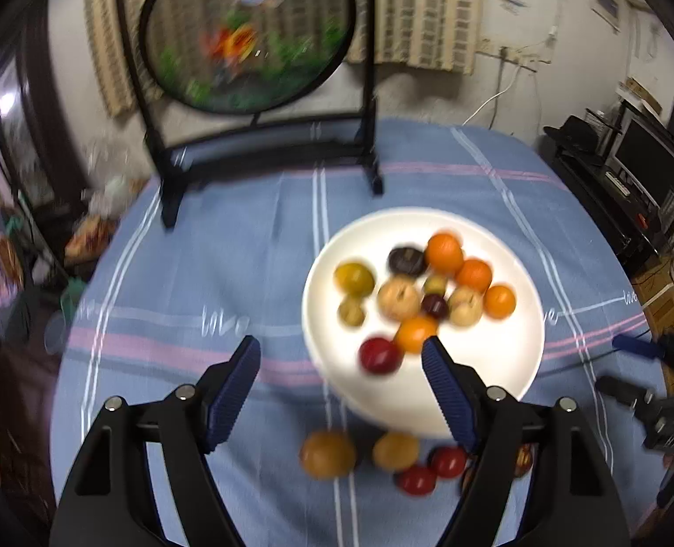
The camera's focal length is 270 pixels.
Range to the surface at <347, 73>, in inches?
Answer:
31.3in
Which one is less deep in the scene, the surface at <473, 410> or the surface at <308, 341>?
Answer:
The surface at <473, 410>
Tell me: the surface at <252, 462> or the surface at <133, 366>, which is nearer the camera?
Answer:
The surface at <252, 462>
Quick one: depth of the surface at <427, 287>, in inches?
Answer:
10.3in
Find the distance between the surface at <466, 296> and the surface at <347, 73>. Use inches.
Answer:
37.1in
